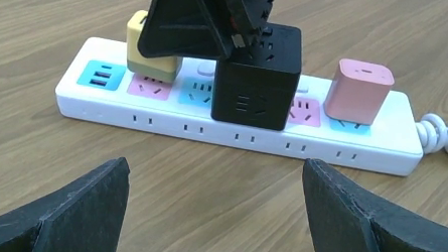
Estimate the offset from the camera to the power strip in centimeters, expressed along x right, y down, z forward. [-10.6, -2.5, 31.3]
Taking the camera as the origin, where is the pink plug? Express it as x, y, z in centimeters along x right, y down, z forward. [9.5, -2.7, 28.7]
